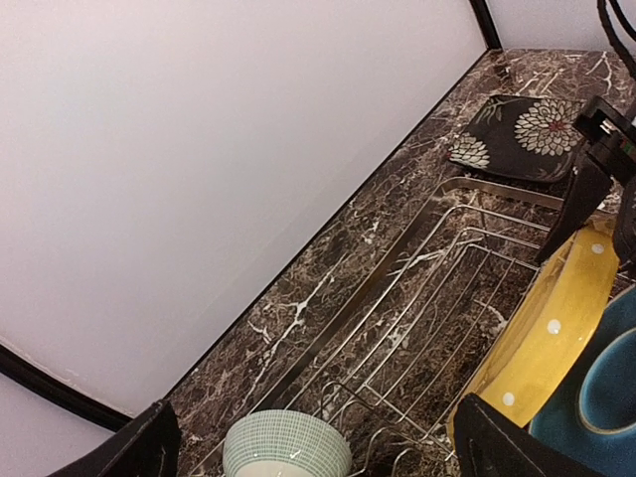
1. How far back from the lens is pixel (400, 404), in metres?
0.308 metres
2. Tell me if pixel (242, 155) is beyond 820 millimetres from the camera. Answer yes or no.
no
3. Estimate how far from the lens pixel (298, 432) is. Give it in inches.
8.9 inches
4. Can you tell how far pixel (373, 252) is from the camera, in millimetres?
469 millimetres
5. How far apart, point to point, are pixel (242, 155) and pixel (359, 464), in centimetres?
43.2 centimetres
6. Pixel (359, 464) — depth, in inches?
11.2 inches
